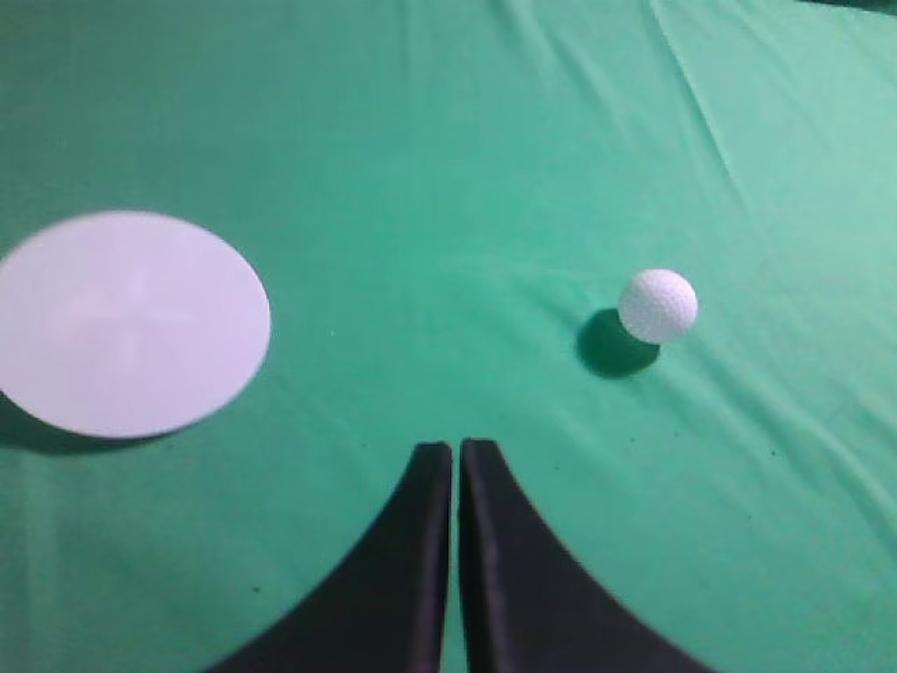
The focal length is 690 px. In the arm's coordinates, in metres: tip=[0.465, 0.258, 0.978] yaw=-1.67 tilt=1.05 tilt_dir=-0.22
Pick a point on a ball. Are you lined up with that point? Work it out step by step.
Ball: pixel (659, 302)
Going straight down, the gripper lands: below the image
Error right in the image ≈ 0.134 m
Error up in the image ≈ 0.174 m
Image right, in the arm's axes = (cos(yaw), sin(yaw)) = (cos(-1.67), sin(-1.67)) = (-0.099, -0.995)
Image up, in the arm's axes = (-sin(yaw), cos(yaw)) = (0.995, -0.099)
Move = error right * image right + error up * image up = 0.134 * (-0.099, -0.995) + 0.174 * (0.995, -0.099) = (0.160, -0.151) m
Target = tip + move = (0.465, 0.258) + (0.160, -0.151) = (0.625, 0.107) m
Length of the move = sqrt(0.160^2 + (-0.151)^2) = 0.220 m
Lined up (within 0.02 m)? 0.220 >= 0.02, so no
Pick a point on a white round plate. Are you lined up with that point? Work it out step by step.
White round plate: pixel (135, 316)
Going straight down, the gripper lands: below the image
Error right in the image ≈ -0.116 m
Error up in the image ≈ 0.143 m
Image right, in the arm's axes = (cos(yaw), sin(yaw)) = (cos(-1.67), sin(-1.67)) = (-0.099, -0.995)
Image up, in the arm's axes = (-sin(yaw), cos(yaw)) = (0.995, -0.099)
Move = error right * image right + error up * image up = -0.116 * (-0.099, -0.995) + 0.143 * (0.995, -0.099) = (0.154, 0.101) m
Target = tip + move = (0.465, 0.258) + (0.154, 0.101) = (0.619, 0.359) m
Length of the move = sqrt(0.154^2 + 0.101^2) = 0.184 m
Lined up (within 0.02 m)? 0.184 >= 0.02, so no
